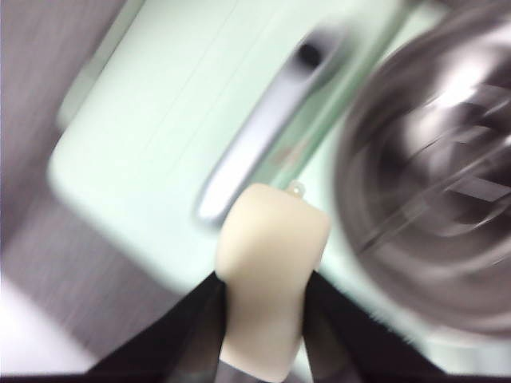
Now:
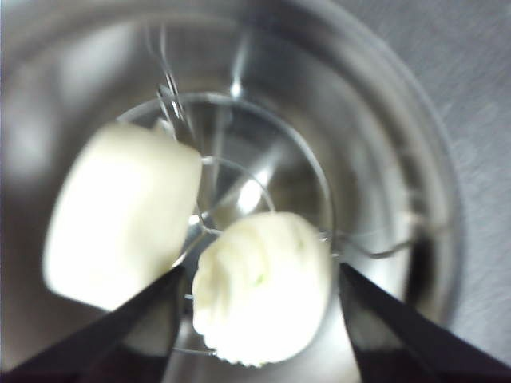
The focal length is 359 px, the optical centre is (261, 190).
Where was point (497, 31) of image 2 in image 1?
out of view
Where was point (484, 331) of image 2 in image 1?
out of view
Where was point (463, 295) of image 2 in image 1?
out of view
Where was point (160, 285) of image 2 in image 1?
on the gripper
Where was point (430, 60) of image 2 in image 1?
out of view
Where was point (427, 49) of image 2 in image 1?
out of view
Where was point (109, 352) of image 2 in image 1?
on the gripper
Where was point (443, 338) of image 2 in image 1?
on the gripper
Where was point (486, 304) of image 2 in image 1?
out of view
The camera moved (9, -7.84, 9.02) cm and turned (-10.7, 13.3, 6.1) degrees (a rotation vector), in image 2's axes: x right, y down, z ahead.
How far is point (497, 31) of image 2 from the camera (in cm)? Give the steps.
In image 1: out of view, so can't triangulate
Depth ≈ 22.4 cm
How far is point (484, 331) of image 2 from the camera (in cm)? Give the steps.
In image 1: out of view, so can't triangulate
Depth ≈ 26.0 cm
